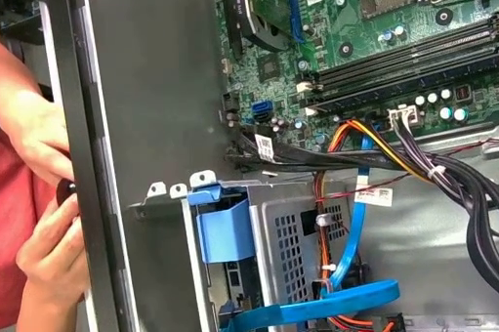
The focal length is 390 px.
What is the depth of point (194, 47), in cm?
32.8
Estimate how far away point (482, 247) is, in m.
0.183
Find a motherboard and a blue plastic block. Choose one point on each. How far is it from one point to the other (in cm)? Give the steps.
Motherboard: pixel (333, 41), depth ≈ 31.4 cm
Blue plastic block: pixel (227, 236), depth ≈ 19.8 cm
Offset in the image plane ≈ 16.0 cm
Depth offset = 31.4 - 19.8 = 11.6 cm
Distance = √(offset in the image plane² + depth offset²) = √(16.0² + 11.6²) = 19.8 cm
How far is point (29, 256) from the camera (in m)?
0.410
